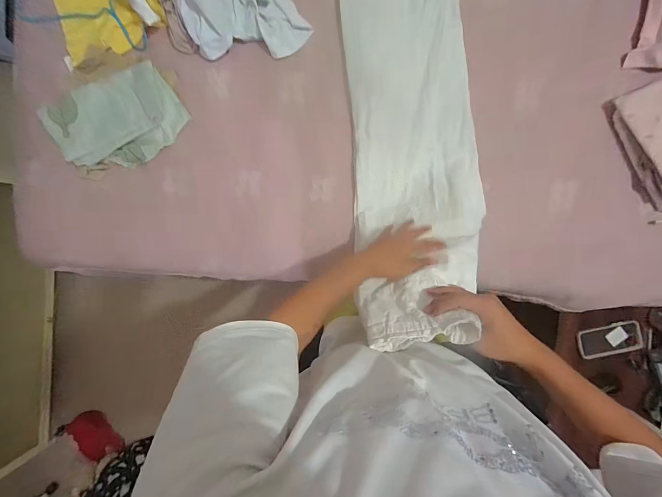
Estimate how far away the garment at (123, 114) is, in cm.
72.6
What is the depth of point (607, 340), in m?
0.825
